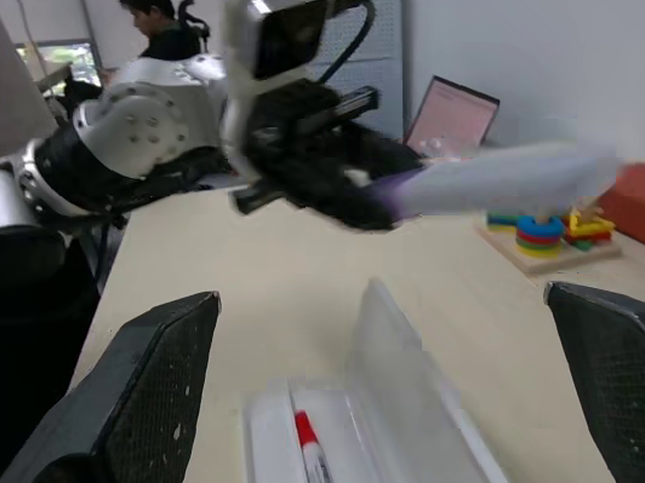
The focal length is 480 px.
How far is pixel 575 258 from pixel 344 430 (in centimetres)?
38.5

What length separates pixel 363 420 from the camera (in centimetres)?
37.5

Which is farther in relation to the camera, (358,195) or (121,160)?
(121,160)

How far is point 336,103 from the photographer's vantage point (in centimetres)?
25.4

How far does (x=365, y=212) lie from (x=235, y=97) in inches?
3.67

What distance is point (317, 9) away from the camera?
0.727ft

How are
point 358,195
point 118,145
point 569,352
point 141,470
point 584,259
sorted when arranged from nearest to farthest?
point 141,470 → point 569,352 → point 358,195 → point 118,145 → point 584,259

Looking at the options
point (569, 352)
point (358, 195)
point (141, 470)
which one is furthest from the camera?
point (358, 195)

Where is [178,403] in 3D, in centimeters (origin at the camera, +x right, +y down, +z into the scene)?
(-2.4, 2.7, 7.8)

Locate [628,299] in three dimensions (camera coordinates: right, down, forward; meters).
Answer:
(0.054, 0.010, 0.081)

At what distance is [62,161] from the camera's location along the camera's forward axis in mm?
309

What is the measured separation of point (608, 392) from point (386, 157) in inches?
7.39

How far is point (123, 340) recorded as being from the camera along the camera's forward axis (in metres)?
0.074

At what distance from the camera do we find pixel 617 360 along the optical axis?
7.5cm

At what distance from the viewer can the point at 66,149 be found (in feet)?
1.007

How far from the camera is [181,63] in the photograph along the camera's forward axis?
309mm

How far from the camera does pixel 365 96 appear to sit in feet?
0.865

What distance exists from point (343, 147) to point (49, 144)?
0.201 metres

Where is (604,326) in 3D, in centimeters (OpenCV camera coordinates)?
(4.8, 1.5, 7.9)

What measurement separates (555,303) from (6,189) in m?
0.349

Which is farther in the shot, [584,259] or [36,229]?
[584,259]

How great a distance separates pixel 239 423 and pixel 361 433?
100 mm

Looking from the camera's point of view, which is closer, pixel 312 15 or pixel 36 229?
pixel 312 15
